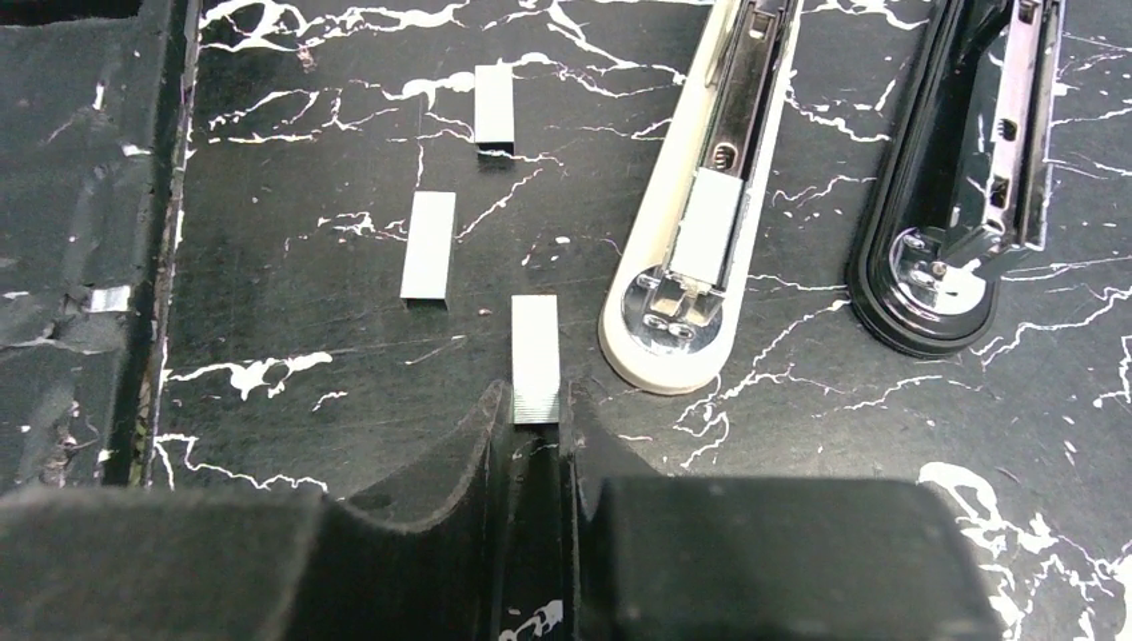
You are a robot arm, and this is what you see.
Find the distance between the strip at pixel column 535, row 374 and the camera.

Approximately 15.7 cm.

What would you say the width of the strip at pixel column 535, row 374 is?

1.2 cm or so.

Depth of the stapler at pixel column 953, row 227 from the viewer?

Depth: 15.6 cm.

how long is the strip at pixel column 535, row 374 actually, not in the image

Maybe 3.7 cm.

